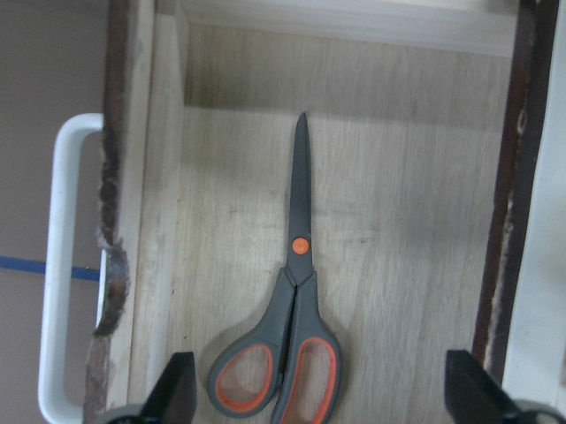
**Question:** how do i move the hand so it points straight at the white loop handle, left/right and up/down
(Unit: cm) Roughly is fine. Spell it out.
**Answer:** left thirteen centimetres, down five centimetres

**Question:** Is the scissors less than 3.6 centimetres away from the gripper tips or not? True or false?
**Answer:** false

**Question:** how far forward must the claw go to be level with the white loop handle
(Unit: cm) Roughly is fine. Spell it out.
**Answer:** five centimetres

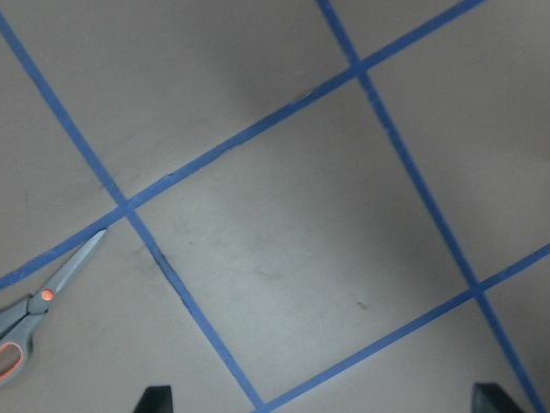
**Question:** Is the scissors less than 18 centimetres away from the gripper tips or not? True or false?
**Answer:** false

